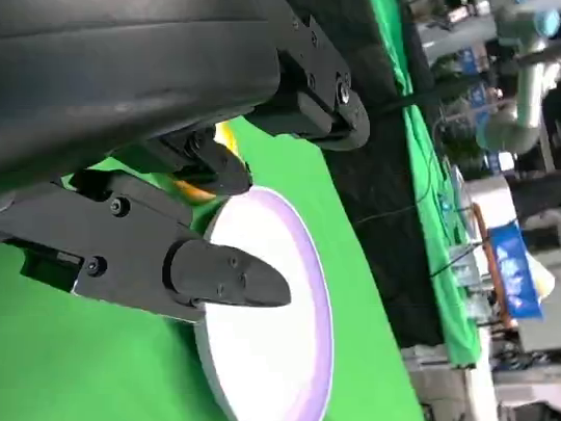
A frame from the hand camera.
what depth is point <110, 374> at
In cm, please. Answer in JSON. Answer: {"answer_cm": 19.7}
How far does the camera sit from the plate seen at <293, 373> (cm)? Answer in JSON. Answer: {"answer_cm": 34.4}
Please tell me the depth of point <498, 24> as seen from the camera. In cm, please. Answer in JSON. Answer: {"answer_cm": 134.0}
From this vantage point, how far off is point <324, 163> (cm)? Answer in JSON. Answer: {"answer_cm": 57.0}
